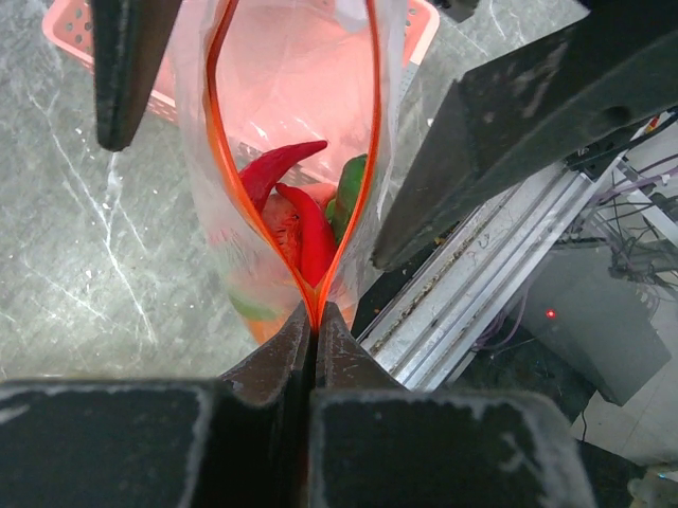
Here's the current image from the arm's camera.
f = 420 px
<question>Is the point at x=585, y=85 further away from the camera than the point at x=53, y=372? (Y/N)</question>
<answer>N</answer>
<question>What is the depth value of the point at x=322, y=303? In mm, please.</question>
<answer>~129 millimeters</answer>
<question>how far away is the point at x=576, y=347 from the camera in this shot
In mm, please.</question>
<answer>~856 millimeters</answer>
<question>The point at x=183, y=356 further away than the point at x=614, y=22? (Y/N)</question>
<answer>Y</answer>
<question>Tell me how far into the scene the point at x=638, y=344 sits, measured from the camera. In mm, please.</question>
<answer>~877 millimeters</answer>
